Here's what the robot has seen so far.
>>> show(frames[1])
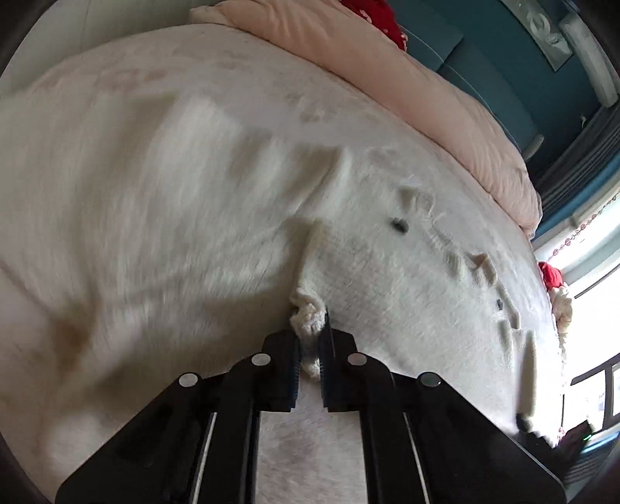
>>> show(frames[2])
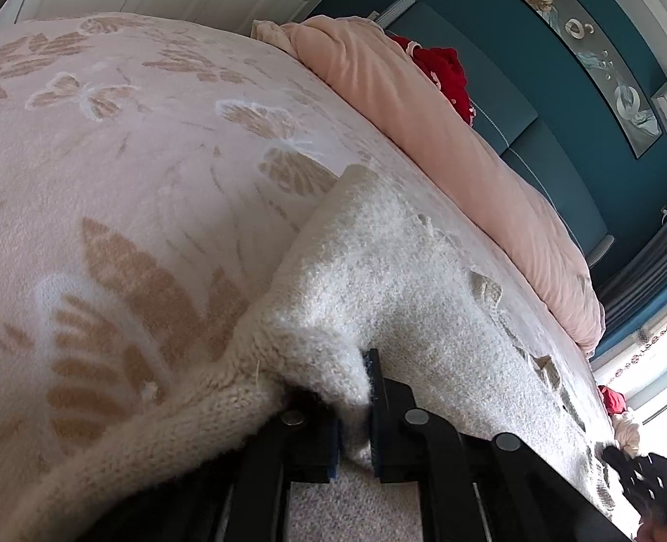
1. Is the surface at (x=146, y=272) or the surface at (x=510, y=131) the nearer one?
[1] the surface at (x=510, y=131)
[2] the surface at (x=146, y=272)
2
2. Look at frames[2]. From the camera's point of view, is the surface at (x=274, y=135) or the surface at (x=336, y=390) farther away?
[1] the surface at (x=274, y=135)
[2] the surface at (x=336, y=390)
1
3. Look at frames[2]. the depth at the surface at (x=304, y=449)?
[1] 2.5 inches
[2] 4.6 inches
1
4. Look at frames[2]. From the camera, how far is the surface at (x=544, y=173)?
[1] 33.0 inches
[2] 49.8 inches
2
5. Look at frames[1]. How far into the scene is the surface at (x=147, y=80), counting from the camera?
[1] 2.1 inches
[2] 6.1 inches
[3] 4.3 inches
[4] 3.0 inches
2
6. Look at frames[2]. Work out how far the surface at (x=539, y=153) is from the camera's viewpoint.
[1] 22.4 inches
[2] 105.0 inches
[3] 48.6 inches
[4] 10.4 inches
3
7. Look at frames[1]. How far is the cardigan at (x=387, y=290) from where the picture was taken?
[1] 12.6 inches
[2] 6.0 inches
2
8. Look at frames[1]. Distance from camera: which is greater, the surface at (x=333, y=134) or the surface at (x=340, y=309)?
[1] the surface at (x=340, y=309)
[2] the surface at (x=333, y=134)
2
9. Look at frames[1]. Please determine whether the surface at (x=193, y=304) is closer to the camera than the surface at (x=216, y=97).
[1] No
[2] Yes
2
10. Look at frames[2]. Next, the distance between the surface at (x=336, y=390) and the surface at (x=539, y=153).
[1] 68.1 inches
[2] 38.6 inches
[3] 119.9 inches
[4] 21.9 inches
1
